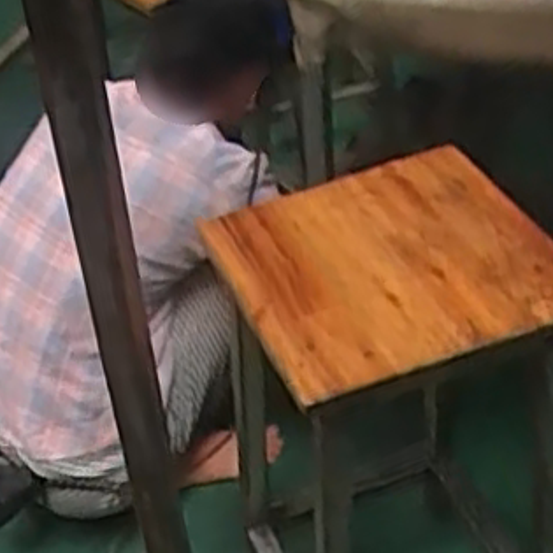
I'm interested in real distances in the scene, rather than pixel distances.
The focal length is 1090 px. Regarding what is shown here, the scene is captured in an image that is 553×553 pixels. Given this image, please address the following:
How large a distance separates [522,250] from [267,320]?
25.9cm

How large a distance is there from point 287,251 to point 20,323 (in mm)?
467

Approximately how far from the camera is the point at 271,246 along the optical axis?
3.664ft

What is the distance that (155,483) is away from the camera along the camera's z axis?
91.0 cm

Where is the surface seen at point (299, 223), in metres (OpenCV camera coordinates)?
(0.023, -0.054, 1.137)

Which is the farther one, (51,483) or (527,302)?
(51,483)

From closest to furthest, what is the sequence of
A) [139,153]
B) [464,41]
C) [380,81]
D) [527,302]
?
[527,302], [464,41], [139,153], [380,81]

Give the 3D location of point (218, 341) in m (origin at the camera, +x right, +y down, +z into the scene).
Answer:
(-0.080, 0.090, 1.507)

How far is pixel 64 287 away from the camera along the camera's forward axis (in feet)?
4.444

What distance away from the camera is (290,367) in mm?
975

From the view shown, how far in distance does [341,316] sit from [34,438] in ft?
1.965

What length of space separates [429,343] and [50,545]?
83.4 cm

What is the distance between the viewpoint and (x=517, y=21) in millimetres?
1170

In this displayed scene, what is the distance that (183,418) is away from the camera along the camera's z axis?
1.565m

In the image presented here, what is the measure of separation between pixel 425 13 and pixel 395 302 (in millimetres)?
336

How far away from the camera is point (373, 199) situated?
44.96 inches

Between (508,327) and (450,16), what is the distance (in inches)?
14.32

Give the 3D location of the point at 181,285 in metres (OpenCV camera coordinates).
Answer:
(-0.126, 0.012, 1.450)

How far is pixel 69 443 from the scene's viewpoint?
1437 mm

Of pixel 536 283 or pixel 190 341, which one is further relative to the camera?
pixel 190 341

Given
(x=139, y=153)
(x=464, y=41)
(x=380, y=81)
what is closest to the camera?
(x=464, y=41)

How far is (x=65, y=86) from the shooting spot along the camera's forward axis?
64.6 cm

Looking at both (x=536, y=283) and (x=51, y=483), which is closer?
(x=536, y=283)
